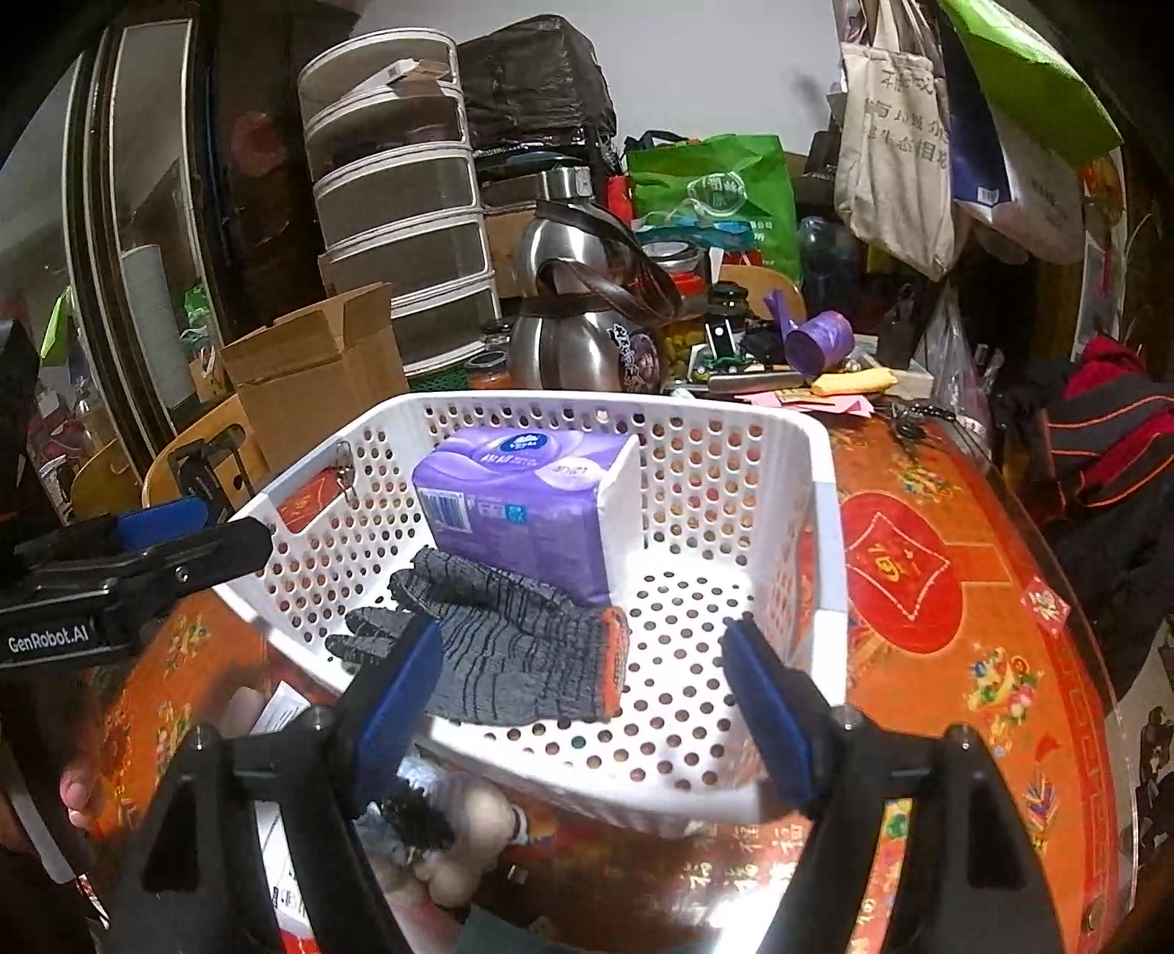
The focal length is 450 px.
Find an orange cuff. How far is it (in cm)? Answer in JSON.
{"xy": [616, 652], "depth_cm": 23.6}
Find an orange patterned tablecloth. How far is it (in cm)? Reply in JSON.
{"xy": [954, 624], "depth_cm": 22.5}
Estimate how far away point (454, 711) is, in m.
0.220
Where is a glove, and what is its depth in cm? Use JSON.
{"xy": [507, 646], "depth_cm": 24.8}
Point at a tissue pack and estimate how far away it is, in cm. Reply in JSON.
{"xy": [513, 500], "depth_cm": 23.0}
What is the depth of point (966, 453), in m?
0.381
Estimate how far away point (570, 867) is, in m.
0.164
